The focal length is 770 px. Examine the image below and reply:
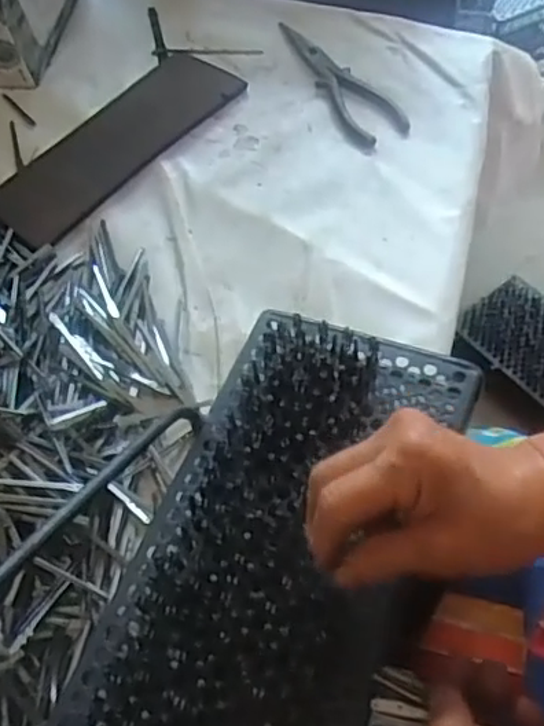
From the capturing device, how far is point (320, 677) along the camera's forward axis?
0.384 meters

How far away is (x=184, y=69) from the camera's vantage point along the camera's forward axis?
2.428 ft

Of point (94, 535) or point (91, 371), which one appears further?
point (91, 371)

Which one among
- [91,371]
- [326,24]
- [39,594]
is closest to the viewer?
[39,594]

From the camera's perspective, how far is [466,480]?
33.8 cm

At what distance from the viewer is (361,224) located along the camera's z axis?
62.9cm

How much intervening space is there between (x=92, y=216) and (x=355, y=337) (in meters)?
0.291

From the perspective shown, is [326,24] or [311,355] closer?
[311,355]

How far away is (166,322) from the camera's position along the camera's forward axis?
59.5 centimetres

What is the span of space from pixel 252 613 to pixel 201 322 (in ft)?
0.849

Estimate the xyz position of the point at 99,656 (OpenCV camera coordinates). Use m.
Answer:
(-0.090, 0.152, 0.403)

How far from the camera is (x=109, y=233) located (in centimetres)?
64.2

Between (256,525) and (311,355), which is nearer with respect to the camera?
(256,525)

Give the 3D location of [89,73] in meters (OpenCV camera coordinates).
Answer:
(-0.185, -0.295, 0.761)

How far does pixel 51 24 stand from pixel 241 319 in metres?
0.411

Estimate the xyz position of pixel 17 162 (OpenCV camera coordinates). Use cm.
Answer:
(-23.6, -18.5, 69.4)

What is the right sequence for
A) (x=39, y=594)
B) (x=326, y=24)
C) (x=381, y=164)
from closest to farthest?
(x=39, y=594) < (x=381, y=164) < (x=326, y=24)

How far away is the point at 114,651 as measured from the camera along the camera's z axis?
39.8 centimetres

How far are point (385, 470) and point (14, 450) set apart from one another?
0.896ft

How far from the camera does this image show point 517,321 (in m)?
1.121

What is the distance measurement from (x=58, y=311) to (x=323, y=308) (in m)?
0.207

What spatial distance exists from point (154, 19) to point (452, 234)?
40.7 centimetres

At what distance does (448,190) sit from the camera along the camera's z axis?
2.109 feet
